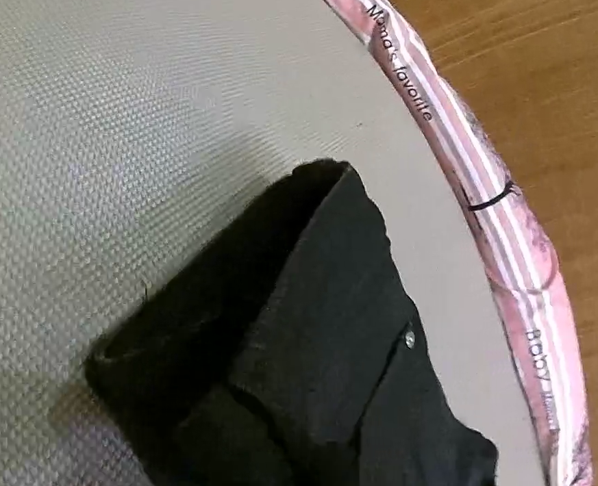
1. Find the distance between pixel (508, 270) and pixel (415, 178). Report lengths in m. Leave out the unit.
0.202
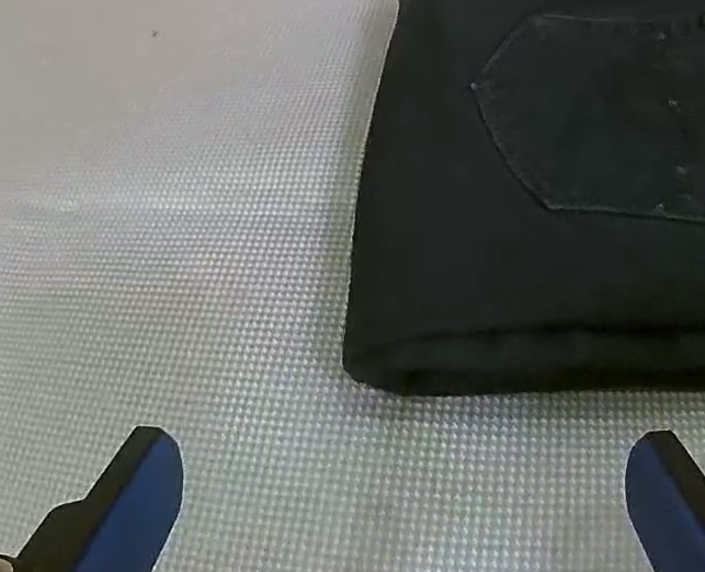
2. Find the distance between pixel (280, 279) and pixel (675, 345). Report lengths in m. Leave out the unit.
0.142
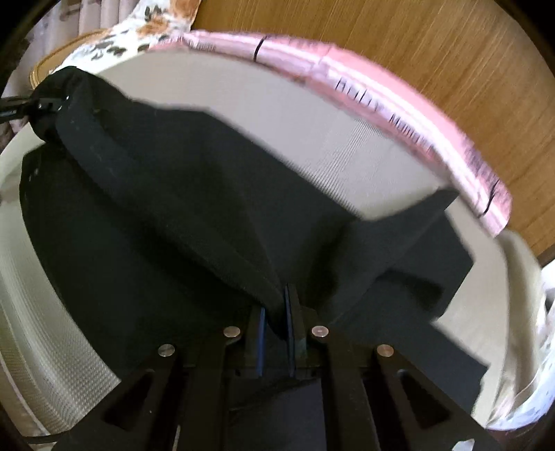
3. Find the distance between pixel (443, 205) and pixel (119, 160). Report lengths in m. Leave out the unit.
0.387
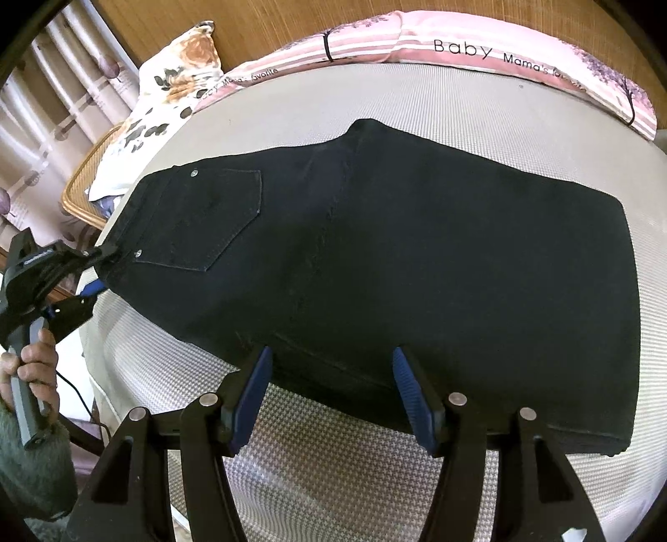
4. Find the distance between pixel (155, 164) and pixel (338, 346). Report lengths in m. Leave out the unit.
0.554
